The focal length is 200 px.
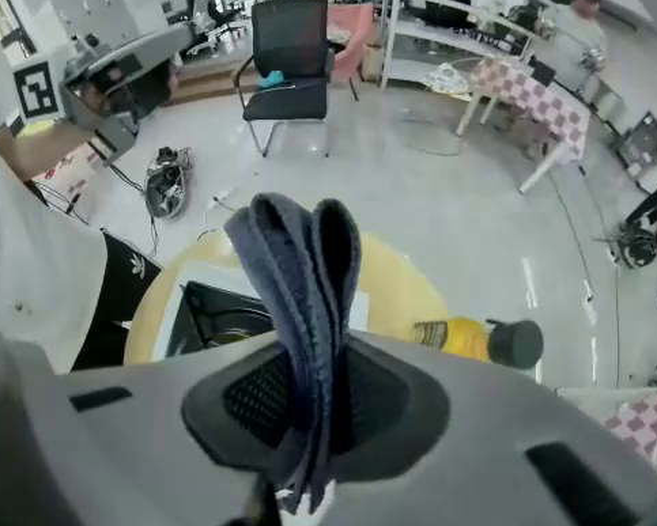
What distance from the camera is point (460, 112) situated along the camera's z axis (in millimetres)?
1542

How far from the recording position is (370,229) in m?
1.17

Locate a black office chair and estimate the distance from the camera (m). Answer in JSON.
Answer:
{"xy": [291, 56], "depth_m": 0.861}

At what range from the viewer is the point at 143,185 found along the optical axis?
1.28 meters

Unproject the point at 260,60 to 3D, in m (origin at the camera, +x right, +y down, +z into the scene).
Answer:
(-0.422, -1.255, 0.865)

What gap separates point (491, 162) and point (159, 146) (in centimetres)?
306.5

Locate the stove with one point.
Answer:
[215,314]

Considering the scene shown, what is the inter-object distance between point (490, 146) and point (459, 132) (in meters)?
0.34

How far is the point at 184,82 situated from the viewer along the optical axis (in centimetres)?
159.3

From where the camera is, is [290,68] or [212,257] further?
[290,68]

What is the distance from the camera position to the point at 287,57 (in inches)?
34.13

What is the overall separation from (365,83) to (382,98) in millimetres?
361

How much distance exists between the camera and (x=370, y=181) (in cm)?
127.0

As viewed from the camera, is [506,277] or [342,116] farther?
[342,116]

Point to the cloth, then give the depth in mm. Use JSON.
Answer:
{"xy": [301, 282], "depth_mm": 76}

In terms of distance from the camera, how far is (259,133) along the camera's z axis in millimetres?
1420

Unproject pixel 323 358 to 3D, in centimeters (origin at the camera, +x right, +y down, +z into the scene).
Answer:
(-0.2, 3.8, 8.0)

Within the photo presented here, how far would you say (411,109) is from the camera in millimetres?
1535

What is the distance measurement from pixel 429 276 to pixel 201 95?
9.242ft

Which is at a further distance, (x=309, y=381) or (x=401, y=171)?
(x=401, y=171)

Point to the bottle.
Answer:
(476, 341)
